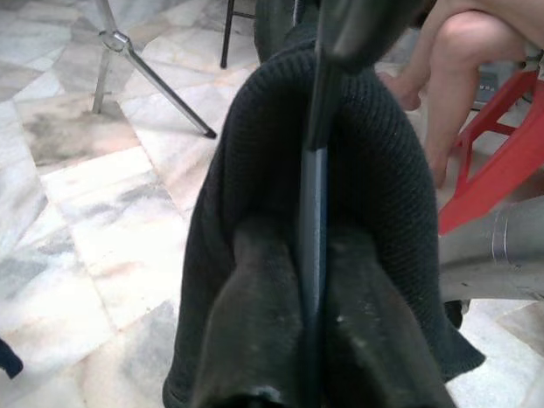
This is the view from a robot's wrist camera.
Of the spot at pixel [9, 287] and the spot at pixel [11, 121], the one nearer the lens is the spot at pixel [9, 287].
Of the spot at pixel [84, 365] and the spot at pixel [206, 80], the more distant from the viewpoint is the spot at pixel [206, 80].
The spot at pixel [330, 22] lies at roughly 6.5 cm from the camera.
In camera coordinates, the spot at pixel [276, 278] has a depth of 6.3 cm.
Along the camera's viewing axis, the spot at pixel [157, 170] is 105.5 cm out.
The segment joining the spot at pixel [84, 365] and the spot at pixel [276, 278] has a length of 90.3 cm.
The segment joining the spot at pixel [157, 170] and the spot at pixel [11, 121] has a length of 57.0 cm.
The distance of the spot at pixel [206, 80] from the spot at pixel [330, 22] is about 128.8 cm.
